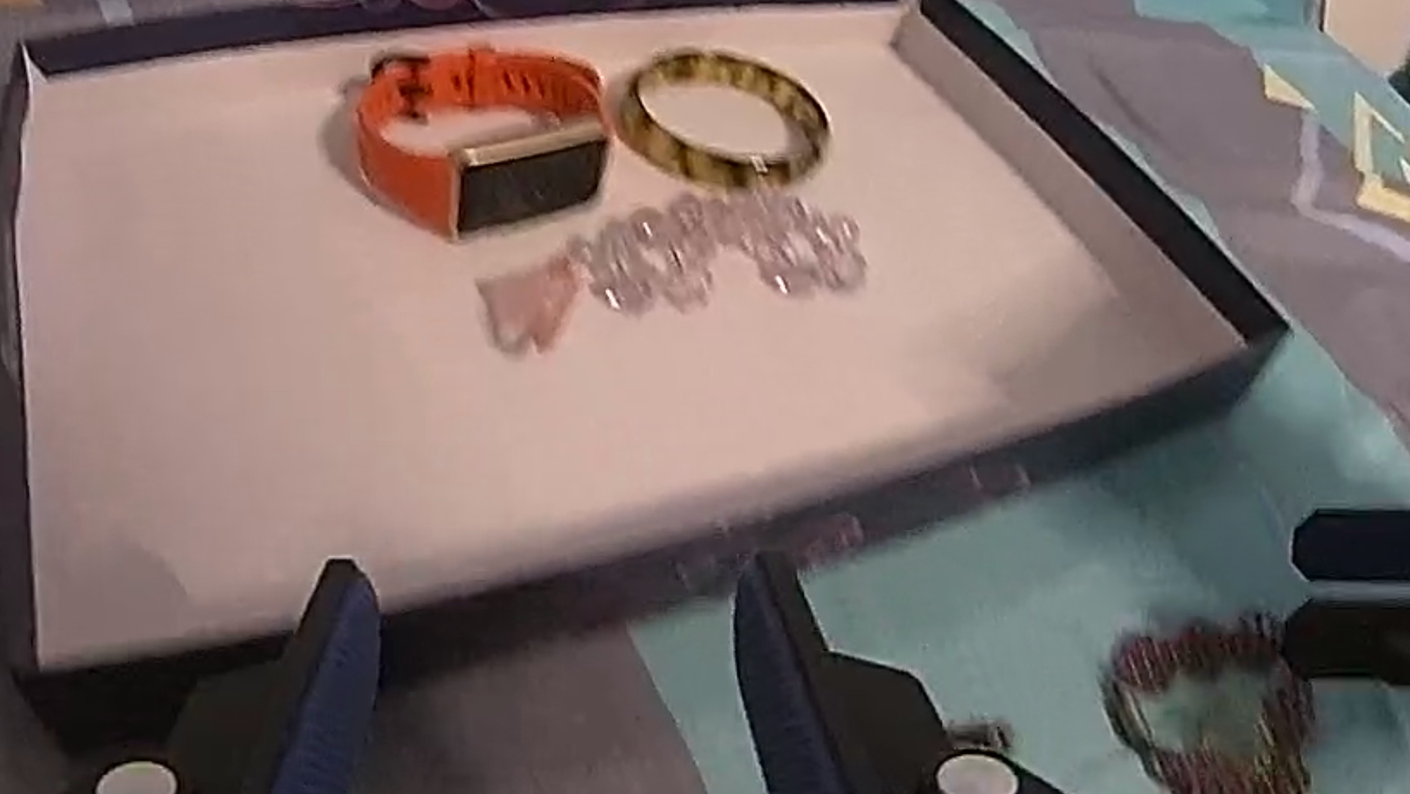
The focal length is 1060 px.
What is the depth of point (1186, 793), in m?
0.170
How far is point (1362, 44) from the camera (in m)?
0.662
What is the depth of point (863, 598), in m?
0.199
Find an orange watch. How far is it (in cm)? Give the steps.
Position in the image: (518, 178)
Edge pixels: (357, 152), (606, 129)
Size in the image = √((606 - 357)² + (152 - 129)²) = 250 px
Physical size ≈ 6.1 cm
Depth = focal length × physical size / size in the image = 1060 × 6.1 / 250 = 25.9 cm
